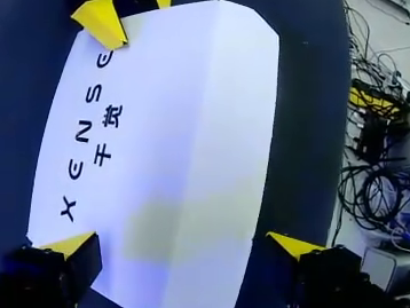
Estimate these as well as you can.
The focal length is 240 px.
depth from camera for the box at (170, 156)
[A] 8.9 inches
[B] 4.5 inches
-> B
What's the range from the camera to the point at (60, 252)?
[A] 2.8 inches
[B] 2.0 inches
-> A
Is the point at (149, 237) farther from the camera than the point at (131, 13), or is it the other way around?
[A] the point at (131, 13)
[B] the point at (149, 237)
-> A
